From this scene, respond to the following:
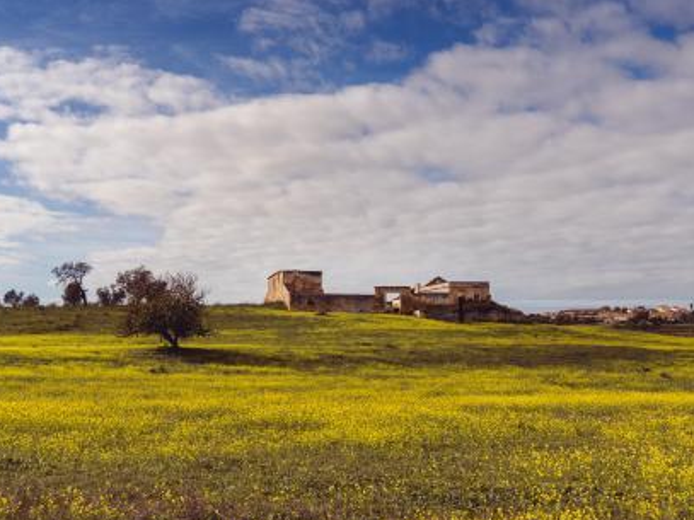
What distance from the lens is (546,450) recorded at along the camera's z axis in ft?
72.5

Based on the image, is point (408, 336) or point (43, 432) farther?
point (408, 336)

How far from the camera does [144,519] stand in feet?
49.4

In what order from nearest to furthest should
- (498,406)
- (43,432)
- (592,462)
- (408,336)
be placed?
(592,462) < (43,432) < (498,406) < (408,336)

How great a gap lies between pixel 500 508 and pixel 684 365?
1943 inches

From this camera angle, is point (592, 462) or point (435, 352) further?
point (435, 352)

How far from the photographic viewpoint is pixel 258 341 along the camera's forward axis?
238ft

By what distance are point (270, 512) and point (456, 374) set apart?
118 feet

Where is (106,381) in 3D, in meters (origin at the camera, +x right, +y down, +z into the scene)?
(-13.27, 6.69, 42.12)

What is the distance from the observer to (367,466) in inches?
775

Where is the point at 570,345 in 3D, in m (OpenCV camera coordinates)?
(21.68, 8.29, 74.44)

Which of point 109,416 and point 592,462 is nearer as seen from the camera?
point 592,462

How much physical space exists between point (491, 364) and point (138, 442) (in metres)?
39.6

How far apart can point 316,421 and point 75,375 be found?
907 inches

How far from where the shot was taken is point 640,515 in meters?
15.7

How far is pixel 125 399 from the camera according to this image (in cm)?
3337

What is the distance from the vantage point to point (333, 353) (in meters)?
60.2

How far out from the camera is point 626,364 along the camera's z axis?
193 feet

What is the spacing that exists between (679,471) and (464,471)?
5.41 m

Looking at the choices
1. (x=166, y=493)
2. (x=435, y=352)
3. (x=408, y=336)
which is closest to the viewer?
(x=166, y=493)

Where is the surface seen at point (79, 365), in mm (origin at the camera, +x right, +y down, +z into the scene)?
(-17551, 6940, 49964)

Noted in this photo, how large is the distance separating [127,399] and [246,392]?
235 inches

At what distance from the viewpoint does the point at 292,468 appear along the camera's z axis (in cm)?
1939
